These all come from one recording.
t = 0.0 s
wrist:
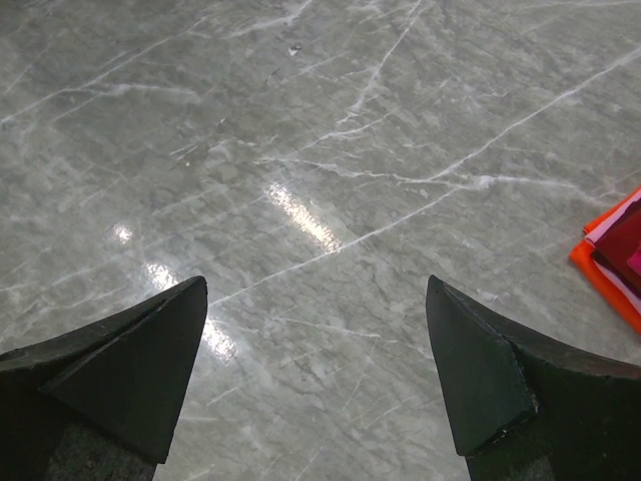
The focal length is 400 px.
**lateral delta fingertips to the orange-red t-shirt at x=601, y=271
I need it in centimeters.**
right: 22.3 centimetres

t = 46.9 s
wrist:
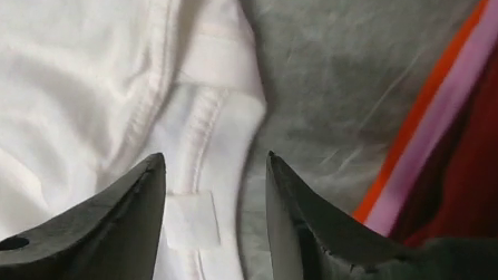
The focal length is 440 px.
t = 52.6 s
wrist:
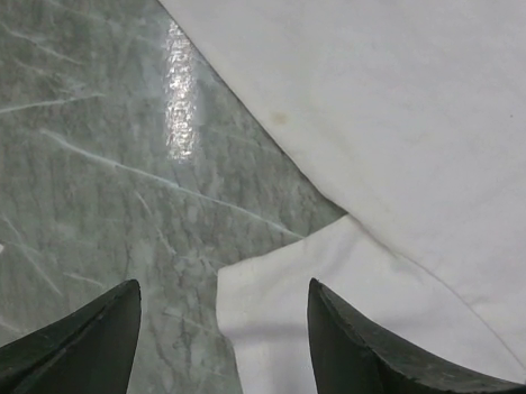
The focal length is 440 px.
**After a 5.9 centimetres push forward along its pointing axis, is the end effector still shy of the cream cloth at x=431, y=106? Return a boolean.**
true

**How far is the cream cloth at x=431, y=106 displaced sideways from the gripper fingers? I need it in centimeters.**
right: 11.2 centimetres

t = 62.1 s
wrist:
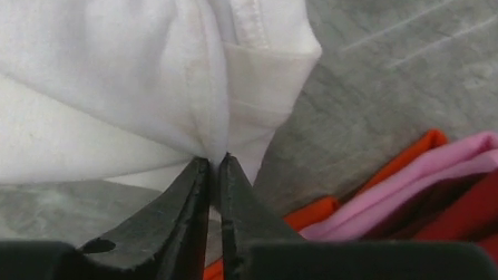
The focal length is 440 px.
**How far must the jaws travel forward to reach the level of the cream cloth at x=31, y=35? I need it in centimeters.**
1.4 centimetres

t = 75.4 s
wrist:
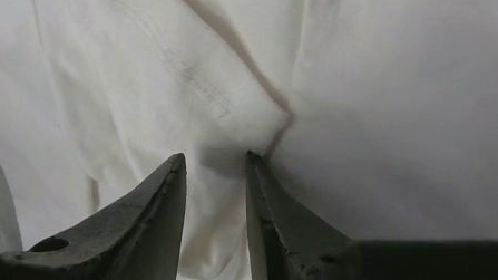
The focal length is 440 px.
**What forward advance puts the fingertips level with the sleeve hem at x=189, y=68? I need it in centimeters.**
3.0 centimetres

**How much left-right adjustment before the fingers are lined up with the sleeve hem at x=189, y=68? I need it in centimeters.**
left: 0.9 centimetres

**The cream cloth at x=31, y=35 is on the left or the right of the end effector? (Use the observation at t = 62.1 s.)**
left

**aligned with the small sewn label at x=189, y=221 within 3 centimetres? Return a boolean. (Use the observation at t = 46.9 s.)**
false

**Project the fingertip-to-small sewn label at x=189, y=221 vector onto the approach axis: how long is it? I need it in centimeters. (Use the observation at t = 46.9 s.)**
0.9 centimetres

